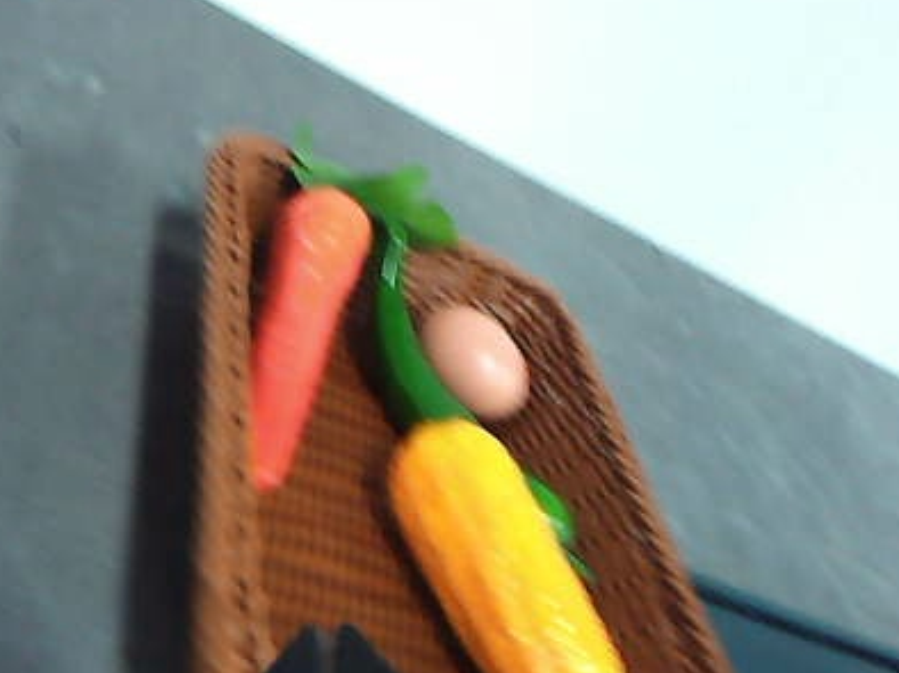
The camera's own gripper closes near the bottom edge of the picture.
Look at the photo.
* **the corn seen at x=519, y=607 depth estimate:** 339 mm
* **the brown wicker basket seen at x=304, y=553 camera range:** 360 mm
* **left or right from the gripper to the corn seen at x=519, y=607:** right
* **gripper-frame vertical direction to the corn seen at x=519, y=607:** down
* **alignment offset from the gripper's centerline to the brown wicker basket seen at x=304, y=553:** 10 mm to the left / 103 mm down
